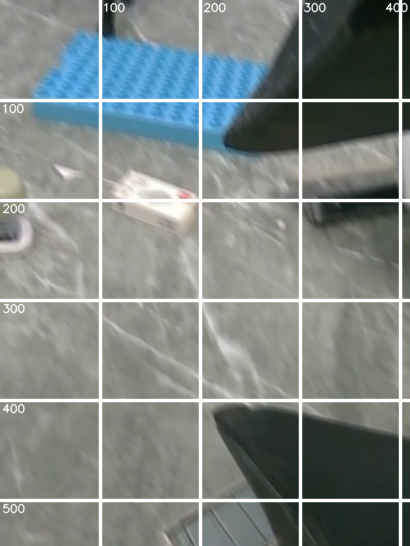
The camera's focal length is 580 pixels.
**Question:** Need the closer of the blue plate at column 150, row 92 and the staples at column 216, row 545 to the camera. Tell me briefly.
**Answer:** The staples.

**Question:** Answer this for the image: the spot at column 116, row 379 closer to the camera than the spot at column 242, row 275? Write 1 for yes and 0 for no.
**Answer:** 1

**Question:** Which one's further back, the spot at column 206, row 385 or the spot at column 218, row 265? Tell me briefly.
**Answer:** I'd go with the spot at column 218, row 265.

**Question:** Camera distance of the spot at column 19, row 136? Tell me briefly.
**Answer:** Roughly 44.8 centimeters from the viewpoint.

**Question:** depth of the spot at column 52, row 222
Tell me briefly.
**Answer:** Maybe 38.6 centimeters.

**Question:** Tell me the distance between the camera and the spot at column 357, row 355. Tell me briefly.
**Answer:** It's about 34.5 centimeters away.

